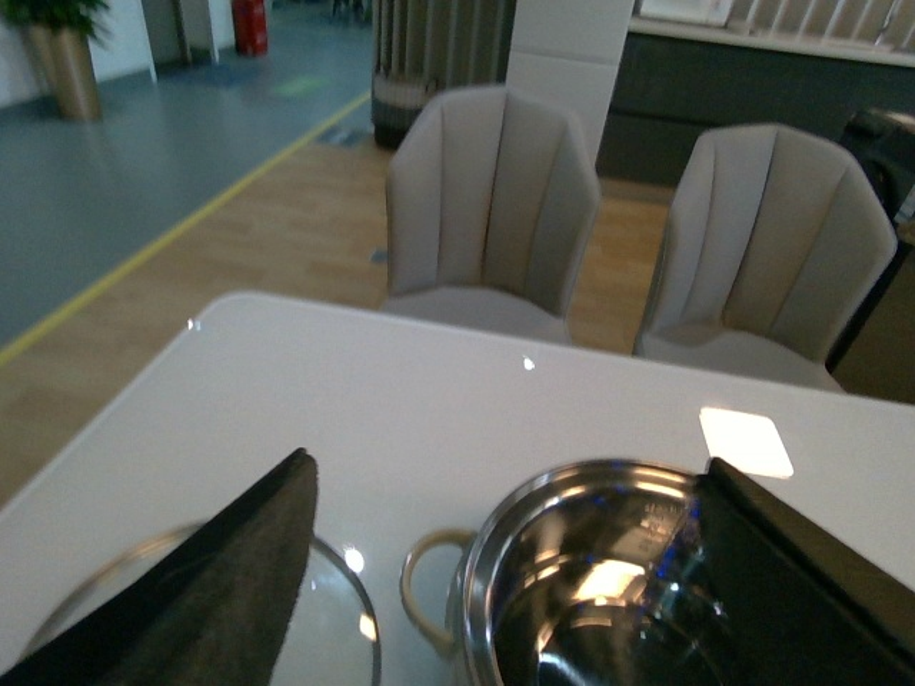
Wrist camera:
**Question:** Report the pot at pixel [579, 585]'s offset above or below the gripper's aim line in the gripper's own frame.
**Answer:** 0.271 meters down

**Question:** how much further forward from the gripper tips to the pot at pixel [579, 585]
**Answer:** 0.184 meters

**Question:** Would the gripper have to move left or right to meet the pot at pixel [579, 585]?
**Answer:** right

